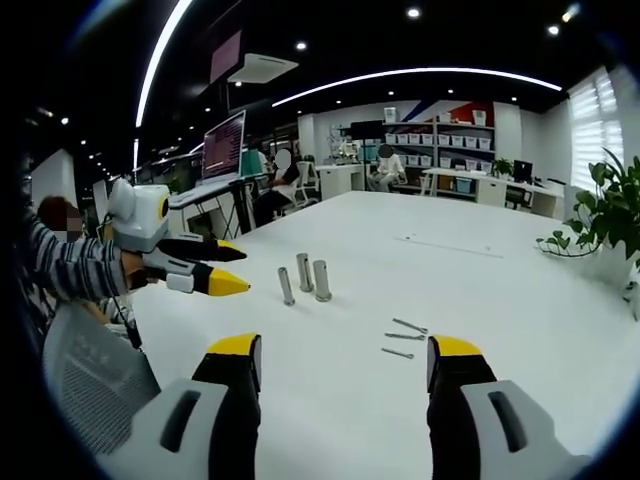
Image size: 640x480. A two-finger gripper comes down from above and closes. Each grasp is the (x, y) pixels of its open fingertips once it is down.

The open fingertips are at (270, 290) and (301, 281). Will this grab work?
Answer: Yes

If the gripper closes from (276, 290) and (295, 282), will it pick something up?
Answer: Yes

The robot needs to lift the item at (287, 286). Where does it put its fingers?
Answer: [[275, 288], [296, 284]]

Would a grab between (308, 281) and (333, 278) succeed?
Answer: Yes

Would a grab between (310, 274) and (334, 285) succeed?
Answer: Yes

